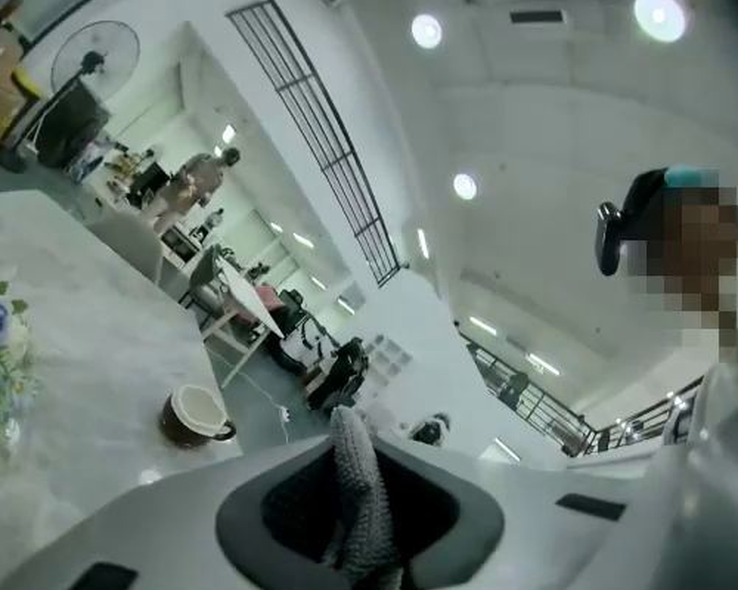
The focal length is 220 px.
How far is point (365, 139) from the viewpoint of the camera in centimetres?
375.5

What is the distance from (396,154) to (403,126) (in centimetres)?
57.3

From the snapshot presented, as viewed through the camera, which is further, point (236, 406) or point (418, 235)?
point (418, 235)

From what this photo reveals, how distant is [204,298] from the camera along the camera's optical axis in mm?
1704

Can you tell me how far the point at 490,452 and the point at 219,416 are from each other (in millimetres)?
4260

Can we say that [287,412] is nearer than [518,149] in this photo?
Yes

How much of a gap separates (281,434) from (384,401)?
209.9 centimetres

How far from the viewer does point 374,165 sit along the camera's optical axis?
13.472ft

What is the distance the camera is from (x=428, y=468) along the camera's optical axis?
0.063 metres

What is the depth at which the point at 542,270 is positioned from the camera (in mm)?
4316

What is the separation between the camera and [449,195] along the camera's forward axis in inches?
188.05

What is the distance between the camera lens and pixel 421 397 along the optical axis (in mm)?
3513

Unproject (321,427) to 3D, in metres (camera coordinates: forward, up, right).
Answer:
(2.875, -1.938, -0.692)

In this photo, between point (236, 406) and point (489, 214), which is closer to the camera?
point (236, 406)

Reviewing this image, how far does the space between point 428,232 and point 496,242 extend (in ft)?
5.267

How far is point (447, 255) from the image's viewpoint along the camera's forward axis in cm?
580.7

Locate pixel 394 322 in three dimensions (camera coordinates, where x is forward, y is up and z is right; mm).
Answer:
(4565, -556, 535)

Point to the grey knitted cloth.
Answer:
[357, 509]
